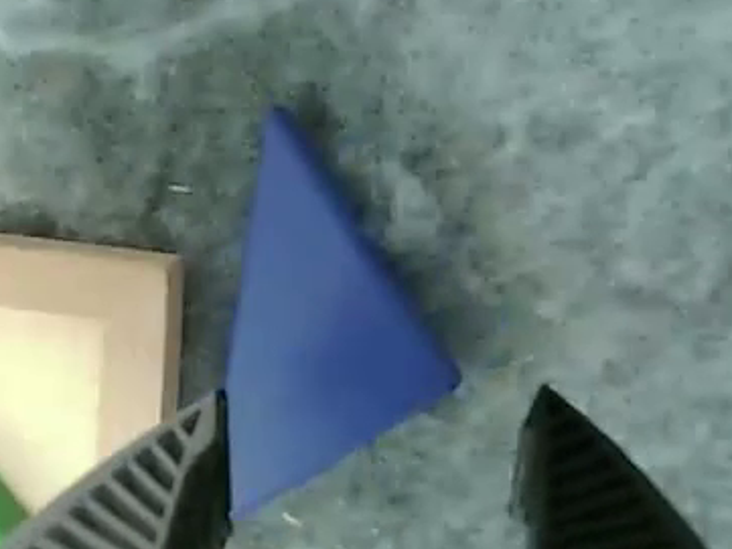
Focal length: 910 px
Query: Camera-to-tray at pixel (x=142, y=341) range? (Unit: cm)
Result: 14.3
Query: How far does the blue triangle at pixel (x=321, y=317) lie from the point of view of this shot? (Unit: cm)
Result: 14.2
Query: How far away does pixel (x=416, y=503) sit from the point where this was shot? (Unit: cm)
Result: 15.1
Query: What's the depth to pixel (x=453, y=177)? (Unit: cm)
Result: 14.0
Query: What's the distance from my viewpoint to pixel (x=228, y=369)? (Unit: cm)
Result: 14.7
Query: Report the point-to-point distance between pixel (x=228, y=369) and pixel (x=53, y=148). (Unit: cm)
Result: 4.5
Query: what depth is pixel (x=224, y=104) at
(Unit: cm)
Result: 14.1
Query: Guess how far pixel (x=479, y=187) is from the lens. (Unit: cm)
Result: 13.9
